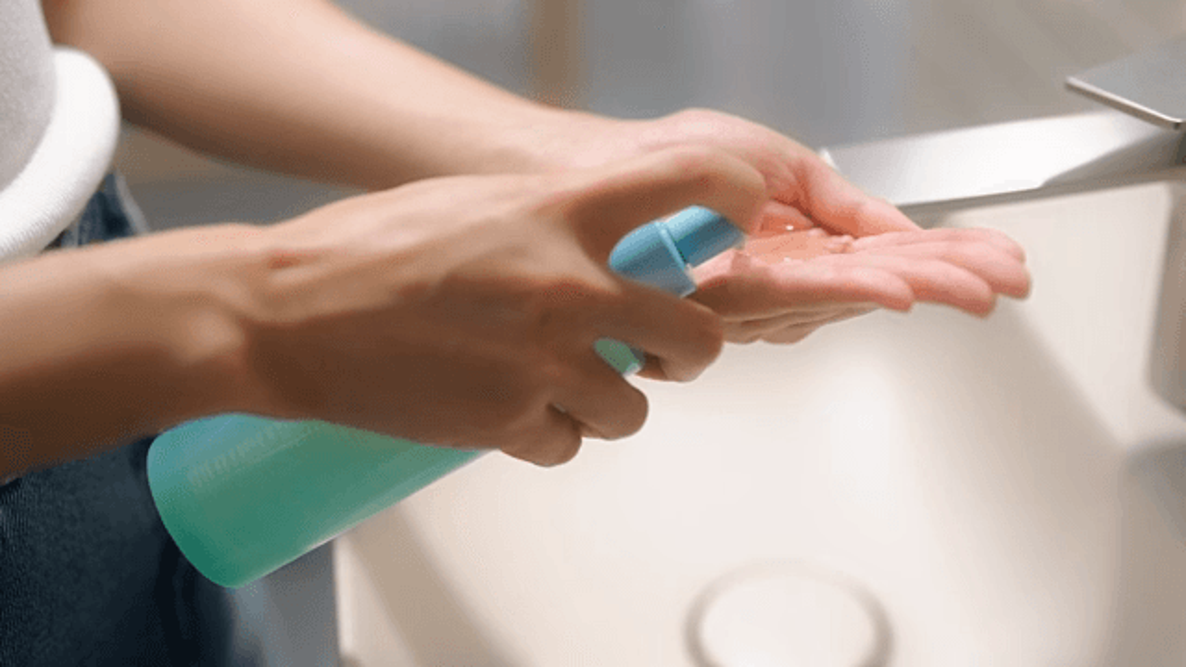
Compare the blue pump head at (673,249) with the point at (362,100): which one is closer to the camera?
Should be the blue pump head at (673,249).
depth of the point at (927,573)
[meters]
Depth: 0.655 meters.
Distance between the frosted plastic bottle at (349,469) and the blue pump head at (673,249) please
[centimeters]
Straight line: 11.2 centimeters.
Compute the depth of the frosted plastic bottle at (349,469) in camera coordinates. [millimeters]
Estimated at 501 millimeters.
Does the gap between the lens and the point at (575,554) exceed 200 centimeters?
No.
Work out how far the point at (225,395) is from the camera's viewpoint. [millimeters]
Looks like 439 millimeters.
